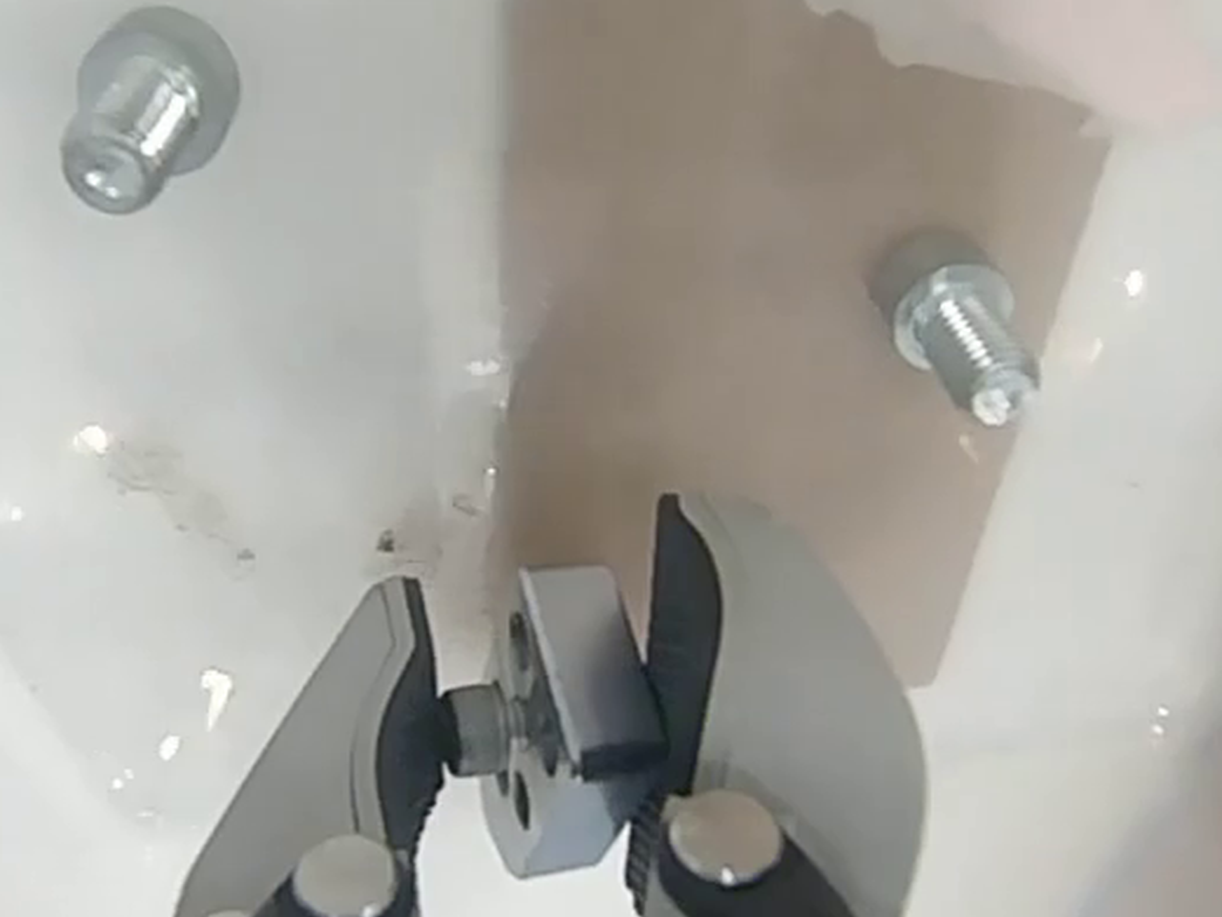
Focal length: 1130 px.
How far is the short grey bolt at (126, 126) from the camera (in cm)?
10.2
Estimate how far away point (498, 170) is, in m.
0.108
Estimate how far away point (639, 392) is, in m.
0.127
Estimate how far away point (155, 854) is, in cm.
18.1
